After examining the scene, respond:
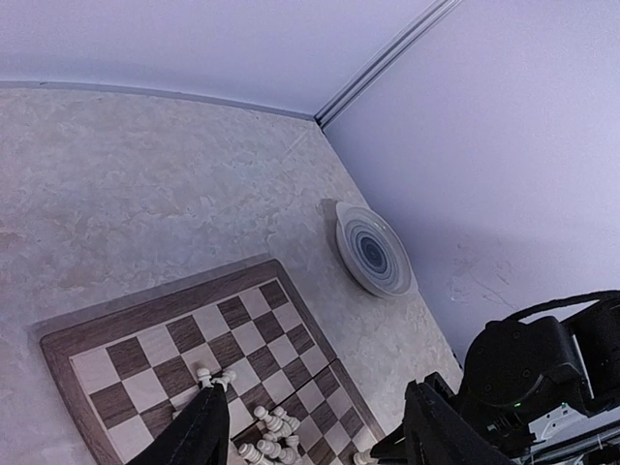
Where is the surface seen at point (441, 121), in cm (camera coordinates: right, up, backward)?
(28.1, 24.1, -67.7)

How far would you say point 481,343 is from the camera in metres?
0.191

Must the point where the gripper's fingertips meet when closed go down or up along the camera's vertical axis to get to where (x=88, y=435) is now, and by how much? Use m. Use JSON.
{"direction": "down", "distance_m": 0.098}

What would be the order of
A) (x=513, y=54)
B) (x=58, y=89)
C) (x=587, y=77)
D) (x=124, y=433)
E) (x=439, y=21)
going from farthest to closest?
1. (x=439, y=21)
2. (x=513, y=54)
3. (x=587, y=77)
4. (x=58, y=89)
5. (x=124, y=433)

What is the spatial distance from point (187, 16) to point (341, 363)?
1.673ft

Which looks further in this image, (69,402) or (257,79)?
(257,79)

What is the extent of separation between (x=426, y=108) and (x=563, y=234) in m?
0.396

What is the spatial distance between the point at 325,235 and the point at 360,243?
7.5cm

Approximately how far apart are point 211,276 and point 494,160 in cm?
57.9

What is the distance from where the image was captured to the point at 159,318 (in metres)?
0.281

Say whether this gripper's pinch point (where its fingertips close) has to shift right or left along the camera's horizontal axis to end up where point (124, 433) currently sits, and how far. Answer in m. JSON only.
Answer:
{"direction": "left", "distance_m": 0.144}

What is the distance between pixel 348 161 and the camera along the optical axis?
2.746ft

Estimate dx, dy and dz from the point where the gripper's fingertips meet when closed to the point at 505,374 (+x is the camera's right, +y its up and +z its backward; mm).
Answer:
(117, -35, -79)

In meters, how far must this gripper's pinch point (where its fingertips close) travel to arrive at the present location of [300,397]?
0.266

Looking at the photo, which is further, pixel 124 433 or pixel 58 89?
pixel 58 89

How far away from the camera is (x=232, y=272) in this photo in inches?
14.45

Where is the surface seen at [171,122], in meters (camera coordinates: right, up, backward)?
(-0.205, 0.164, -0.460)

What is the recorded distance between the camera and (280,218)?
0.509 meters

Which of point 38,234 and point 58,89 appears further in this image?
point 58,89

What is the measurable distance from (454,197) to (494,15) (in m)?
0.418

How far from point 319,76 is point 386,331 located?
535 millimetres

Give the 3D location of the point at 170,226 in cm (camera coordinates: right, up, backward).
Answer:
(-16.2, 0.8, -37.1)

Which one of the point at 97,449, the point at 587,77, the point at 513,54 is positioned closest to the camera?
the point at 97,449

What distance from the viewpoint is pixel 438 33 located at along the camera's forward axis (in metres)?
0.639

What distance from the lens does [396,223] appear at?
780mm

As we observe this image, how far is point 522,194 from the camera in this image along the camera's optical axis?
59.3 cm

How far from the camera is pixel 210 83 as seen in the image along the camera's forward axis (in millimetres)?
550
